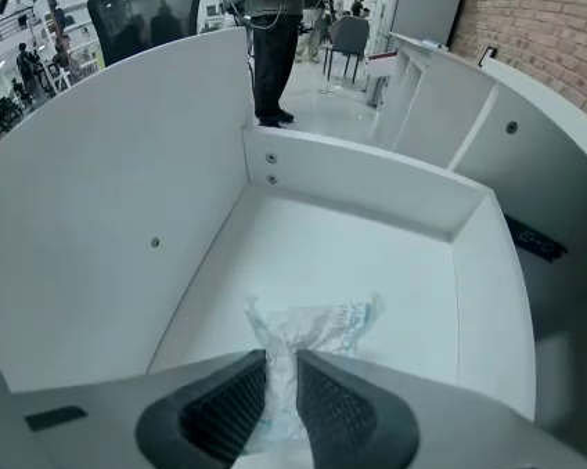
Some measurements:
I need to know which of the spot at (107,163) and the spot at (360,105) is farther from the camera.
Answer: spot at (360,105)
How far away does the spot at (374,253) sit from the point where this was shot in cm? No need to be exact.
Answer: 22
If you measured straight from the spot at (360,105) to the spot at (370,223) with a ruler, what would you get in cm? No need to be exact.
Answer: 212
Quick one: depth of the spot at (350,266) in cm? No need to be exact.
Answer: 21
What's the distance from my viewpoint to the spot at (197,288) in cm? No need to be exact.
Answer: 18
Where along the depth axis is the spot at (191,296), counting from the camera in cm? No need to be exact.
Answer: 18
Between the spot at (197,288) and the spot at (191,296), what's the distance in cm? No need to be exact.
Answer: 1
